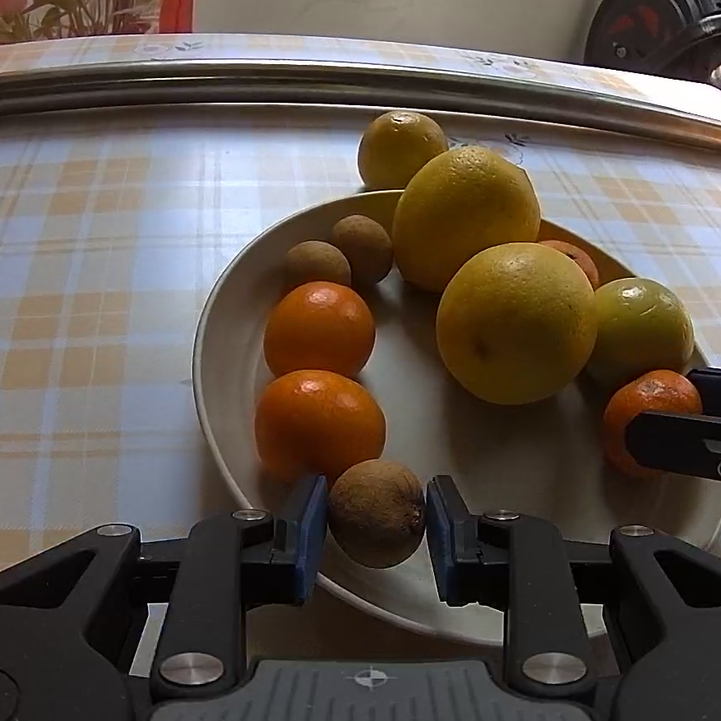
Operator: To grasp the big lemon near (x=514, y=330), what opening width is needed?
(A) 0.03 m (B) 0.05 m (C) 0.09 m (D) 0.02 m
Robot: B
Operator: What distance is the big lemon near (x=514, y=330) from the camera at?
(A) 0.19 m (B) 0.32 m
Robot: A
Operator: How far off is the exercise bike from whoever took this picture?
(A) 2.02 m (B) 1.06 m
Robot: B
